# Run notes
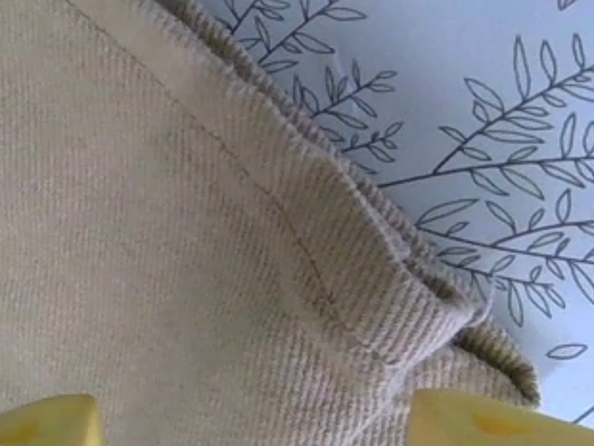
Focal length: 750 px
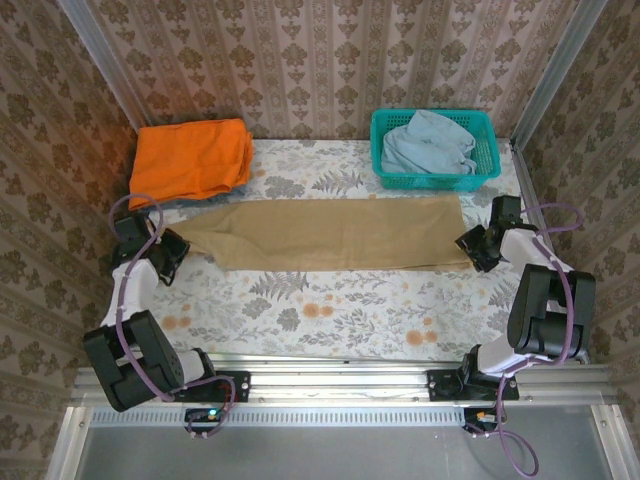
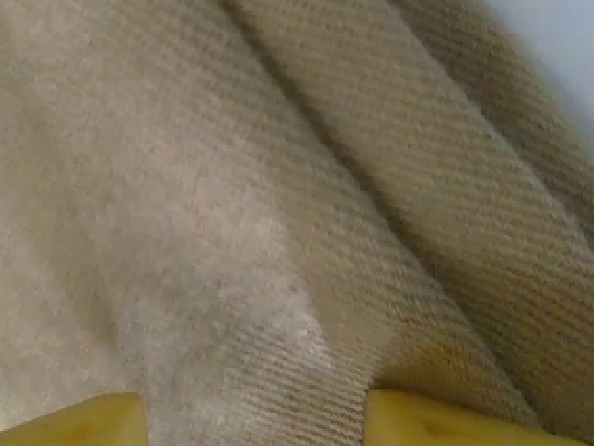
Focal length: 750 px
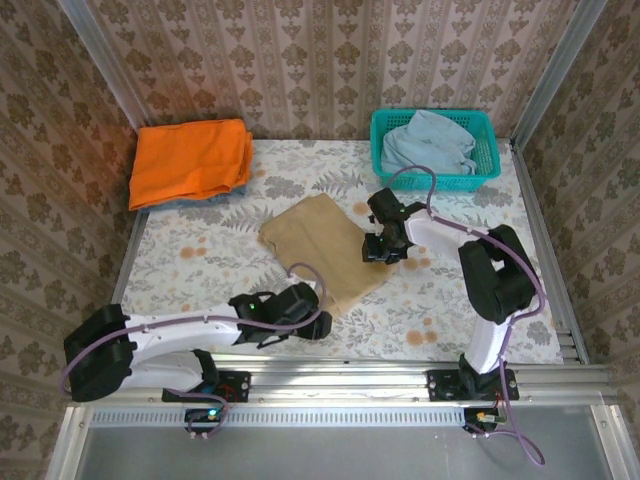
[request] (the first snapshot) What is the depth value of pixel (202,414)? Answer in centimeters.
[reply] 13.3 centimeters.
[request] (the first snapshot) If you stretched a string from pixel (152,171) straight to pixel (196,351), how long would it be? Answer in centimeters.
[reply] 3.3 centimeters
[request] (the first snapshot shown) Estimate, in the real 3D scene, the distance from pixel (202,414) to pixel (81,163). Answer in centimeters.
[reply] About 4.9 centimeters.
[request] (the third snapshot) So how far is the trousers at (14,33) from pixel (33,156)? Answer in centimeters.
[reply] Best guess: 1.8 centimeters.
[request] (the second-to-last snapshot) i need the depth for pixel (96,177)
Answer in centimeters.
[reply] Estimated at 10.1 centimeters.
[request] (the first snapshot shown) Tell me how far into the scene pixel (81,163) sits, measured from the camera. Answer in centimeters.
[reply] Roughly 13.3 centimeters.
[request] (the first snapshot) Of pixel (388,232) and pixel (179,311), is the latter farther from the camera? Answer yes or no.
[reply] Yes
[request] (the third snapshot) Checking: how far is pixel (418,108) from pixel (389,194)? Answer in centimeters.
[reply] 1.1 centimeters or so.
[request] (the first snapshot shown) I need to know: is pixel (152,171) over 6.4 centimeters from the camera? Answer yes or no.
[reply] Yes
